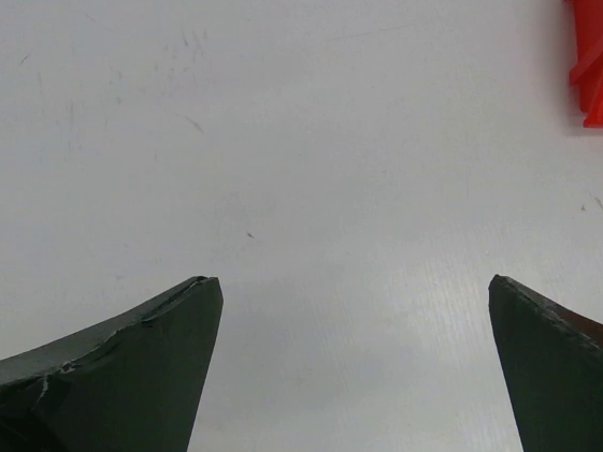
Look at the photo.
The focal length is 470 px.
Of pixel x=503, y=442 and pixel x=6, y=15, the camera is closer to pixel x=503, y=442.
The distance between the lens and pixel x=577, y=149 is 40.8 centimetres.
The distance from the camera to pixel x=339, y=143 is 43.9 centimetres.
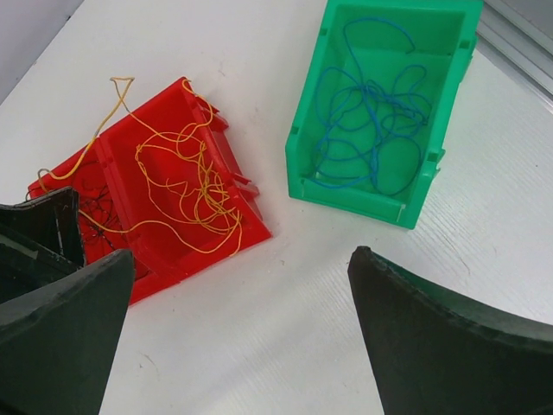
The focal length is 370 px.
Of pixel x=3, y=291 and pixel x=486, y=308, the camera is closer to pixel x=486, y=308.
The distance between the lens and pixel x=391, y=180 is 37.4 centimetres.
The distance from the camera to pixel x=154, y=275 is 39.8 centimetres.
